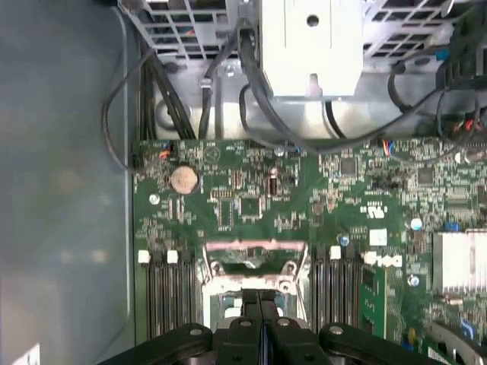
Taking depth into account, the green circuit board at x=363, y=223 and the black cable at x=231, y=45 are 6.3 inches apart.
